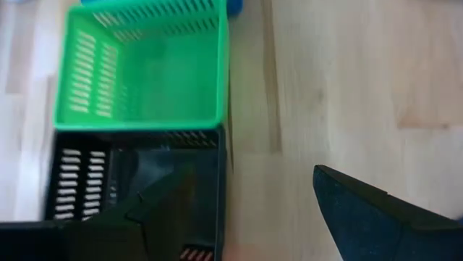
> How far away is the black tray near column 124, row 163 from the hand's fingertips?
200 millimeters in a straight line.
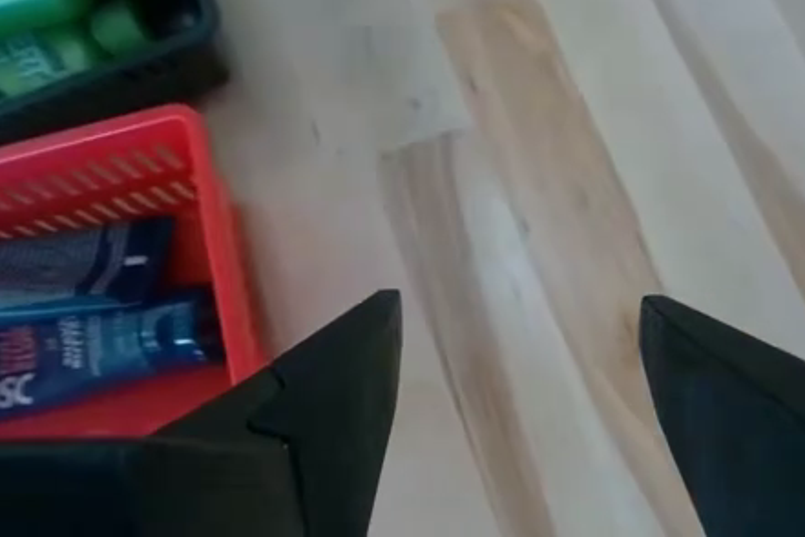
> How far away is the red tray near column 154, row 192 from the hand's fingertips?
161 millimeters in a straight line.
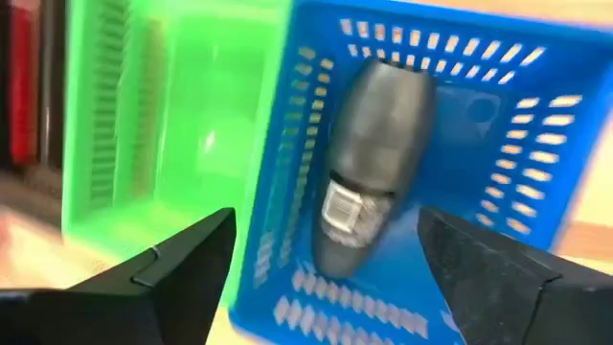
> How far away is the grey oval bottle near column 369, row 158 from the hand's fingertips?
45 millimeters in a straight line.
